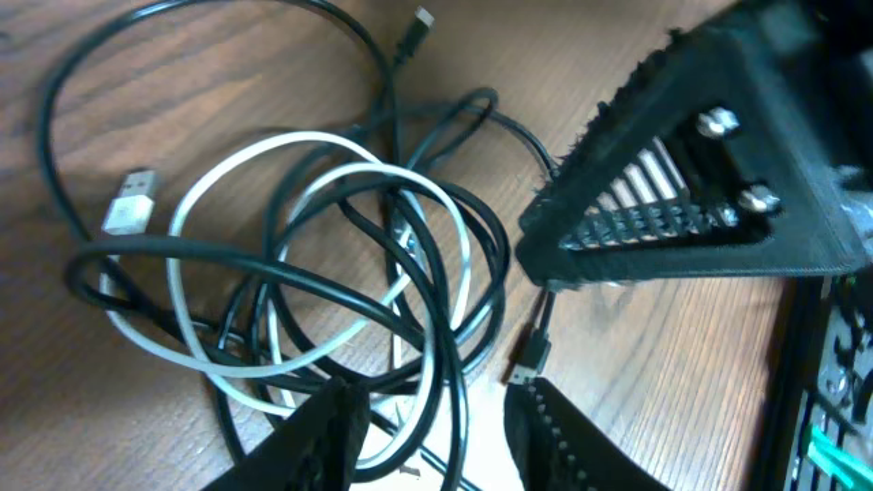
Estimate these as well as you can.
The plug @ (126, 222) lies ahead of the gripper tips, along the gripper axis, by 8.3 cm.
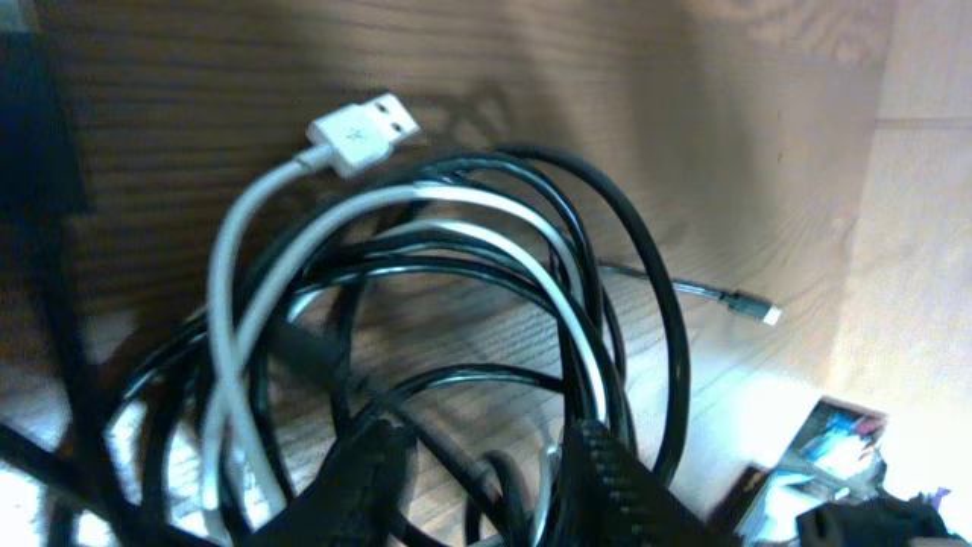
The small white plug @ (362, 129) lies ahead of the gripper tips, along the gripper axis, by 5.4 cm.
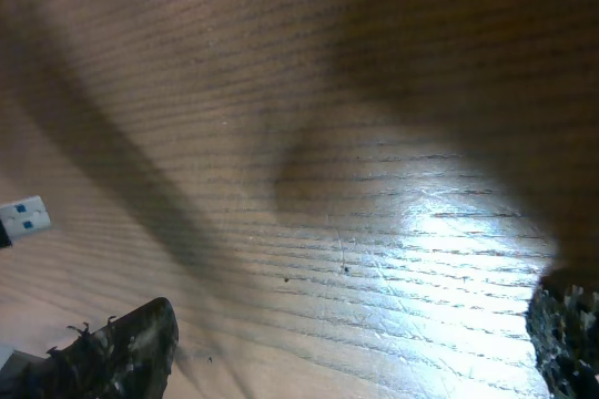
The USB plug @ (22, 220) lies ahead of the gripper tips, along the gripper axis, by 5.1 cm.
